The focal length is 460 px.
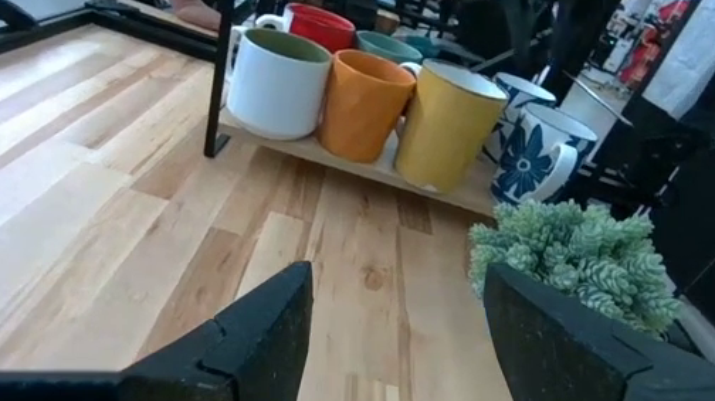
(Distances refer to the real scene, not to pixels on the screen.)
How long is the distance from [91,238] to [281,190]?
0.194m

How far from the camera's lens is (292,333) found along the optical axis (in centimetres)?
8.5

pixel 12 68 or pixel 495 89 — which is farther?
pixel 12 68

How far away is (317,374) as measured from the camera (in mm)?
318

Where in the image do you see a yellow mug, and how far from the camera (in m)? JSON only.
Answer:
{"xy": [446, 123], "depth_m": 0.469}

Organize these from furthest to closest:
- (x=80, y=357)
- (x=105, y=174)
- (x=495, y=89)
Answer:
(x=495, y=89), (x=105, y=174), (x=80, y=357)

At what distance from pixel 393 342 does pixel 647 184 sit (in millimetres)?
682

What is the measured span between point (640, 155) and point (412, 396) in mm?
708

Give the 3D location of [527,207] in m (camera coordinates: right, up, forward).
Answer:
(0.132, -0.006, 0.355)

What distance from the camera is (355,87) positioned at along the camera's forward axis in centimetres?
45.4

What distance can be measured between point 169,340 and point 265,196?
20.3 centimetres

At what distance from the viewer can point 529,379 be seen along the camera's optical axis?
0.084m

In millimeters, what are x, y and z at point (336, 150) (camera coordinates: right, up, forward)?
(-22, 54, 500)

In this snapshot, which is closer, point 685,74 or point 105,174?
point 105,174

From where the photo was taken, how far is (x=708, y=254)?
2279 mm

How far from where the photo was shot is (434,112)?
0.469 metres

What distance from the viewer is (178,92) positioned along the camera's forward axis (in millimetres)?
616

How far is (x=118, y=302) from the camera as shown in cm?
31.7
